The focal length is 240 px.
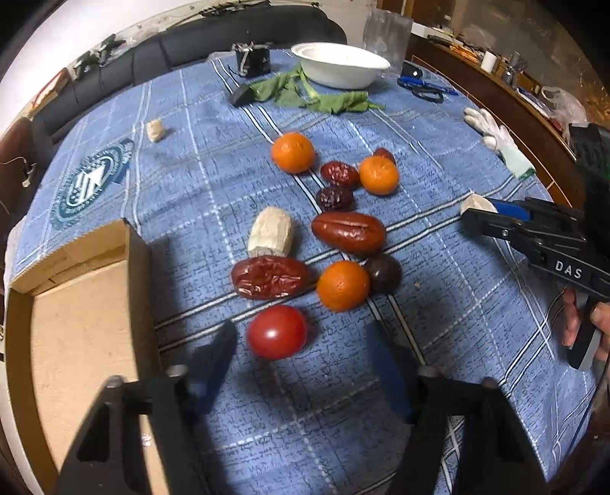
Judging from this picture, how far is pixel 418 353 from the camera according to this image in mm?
127

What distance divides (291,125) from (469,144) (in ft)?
0.79

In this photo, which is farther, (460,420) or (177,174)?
(177,174)

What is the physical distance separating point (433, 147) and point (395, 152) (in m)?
0.07

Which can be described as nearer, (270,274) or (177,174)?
(270,274)

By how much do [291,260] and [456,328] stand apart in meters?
0.12

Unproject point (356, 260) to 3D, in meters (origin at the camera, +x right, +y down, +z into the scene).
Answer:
(0.037, -0.001, 0.154)

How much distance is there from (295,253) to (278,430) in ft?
0.36

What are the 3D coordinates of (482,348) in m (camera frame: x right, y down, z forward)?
(0.133, 0.064, 0.125)

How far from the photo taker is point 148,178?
0.597 ft

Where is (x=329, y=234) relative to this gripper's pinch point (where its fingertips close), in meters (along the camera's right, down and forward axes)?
(0.017, -0.051, 0.008)

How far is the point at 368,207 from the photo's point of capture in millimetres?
173

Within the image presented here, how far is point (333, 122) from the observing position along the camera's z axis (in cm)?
20.6

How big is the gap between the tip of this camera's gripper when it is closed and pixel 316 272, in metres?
0.04

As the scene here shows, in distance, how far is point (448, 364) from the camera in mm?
123

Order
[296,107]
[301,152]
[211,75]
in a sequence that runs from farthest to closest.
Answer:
[211,75]
[296,107]
[301,152]

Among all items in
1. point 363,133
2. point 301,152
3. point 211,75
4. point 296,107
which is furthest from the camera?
point 211,75

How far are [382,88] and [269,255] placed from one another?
12.93 inches

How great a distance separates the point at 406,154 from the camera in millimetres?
189

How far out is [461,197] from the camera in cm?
17.6

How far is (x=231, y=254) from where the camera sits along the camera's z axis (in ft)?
0.50

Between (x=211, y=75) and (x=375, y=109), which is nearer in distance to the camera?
(x=375, y=109)

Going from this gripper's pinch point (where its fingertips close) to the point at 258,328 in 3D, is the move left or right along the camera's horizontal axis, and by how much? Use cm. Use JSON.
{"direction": "left", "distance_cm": 2.1}

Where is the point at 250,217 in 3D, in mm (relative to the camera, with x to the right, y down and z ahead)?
(-36, -32, 164)

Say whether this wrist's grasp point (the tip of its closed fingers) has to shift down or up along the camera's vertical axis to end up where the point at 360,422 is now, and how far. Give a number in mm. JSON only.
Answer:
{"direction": "down", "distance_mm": 58}

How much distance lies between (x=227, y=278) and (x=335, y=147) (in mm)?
153

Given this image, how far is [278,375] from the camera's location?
12.1 centimetres
